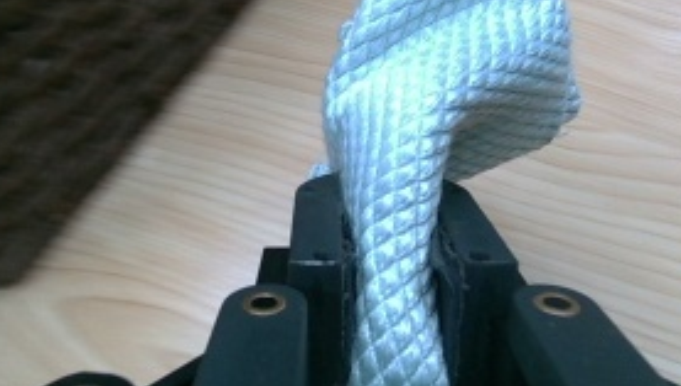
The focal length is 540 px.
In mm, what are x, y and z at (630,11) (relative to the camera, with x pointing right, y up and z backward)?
(122, 77, -224)

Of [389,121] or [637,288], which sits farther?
[637,288]

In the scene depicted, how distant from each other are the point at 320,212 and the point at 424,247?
0.018 metres

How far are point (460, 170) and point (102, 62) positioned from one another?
4.87 inches

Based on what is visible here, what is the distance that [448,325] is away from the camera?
79mm

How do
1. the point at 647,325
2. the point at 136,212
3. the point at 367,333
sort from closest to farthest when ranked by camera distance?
the point at 367,333, the point at 647,325, the point at 136,212

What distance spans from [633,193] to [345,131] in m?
0.130

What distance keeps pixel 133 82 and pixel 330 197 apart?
124 mm

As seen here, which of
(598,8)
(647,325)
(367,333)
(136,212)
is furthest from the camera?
(598,8)

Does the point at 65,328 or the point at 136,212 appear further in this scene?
the point at 136,212

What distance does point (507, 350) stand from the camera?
0.073 m

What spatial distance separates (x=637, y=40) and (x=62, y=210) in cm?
22.7

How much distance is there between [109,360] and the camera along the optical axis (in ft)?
0.513

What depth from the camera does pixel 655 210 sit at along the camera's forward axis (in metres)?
0.174

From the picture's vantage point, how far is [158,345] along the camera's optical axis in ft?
0.519

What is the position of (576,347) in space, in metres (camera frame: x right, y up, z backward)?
(0.027, -0.018, -0.062)

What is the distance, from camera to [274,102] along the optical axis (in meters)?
0.207

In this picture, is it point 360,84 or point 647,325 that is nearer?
point 360,84

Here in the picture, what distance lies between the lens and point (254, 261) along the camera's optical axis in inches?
6.73

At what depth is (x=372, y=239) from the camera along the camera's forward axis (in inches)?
3.31

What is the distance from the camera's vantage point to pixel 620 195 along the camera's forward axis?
0.177 meters

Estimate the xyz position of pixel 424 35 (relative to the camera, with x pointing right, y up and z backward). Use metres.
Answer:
(0.014, 0.027, -0.090)

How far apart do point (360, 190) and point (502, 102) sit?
0.029 meters
